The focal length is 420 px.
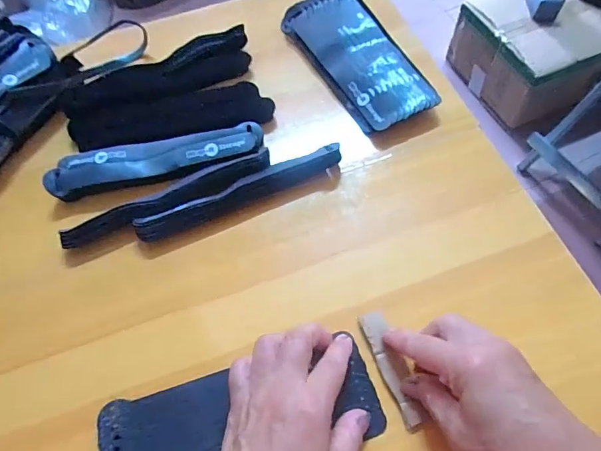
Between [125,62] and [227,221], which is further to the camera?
[125,62]

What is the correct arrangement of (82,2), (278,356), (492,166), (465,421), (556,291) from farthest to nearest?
(82,2) → (492,166) → (556,291) → (278,356) → (465,421)

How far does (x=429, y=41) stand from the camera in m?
1.32

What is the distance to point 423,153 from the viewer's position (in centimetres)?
42.4

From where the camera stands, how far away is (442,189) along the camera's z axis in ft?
1.35

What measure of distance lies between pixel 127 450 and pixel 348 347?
0.586 ft

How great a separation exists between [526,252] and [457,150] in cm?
11.8

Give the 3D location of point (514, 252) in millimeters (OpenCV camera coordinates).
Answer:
(192, 24, 380)

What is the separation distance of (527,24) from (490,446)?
1.02 meters

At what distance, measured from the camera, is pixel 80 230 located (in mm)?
374

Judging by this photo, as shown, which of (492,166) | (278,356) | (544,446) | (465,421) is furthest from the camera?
(492,166)

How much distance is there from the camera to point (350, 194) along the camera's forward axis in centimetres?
40.4

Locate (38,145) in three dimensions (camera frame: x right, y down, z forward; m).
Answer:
(-0.269, -0.082, 0.435)

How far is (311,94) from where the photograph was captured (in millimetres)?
468

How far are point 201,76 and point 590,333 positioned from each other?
44.8 centimetres

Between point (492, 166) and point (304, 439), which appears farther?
point (492, 166)

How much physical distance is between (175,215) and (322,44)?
24.6 cm

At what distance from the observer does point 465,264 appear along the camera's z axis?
0.39m

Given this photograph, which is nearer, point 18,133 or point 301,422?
point 301,422

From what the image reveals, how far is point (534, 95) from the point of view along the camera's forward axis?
966 mm

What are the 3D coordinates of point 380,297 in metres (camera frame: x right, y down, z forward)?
(0.072, 0.065, 0.383)

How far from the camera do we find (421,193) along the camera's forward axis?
0.41 metres

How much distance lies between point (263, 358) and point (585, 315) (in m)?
0.27
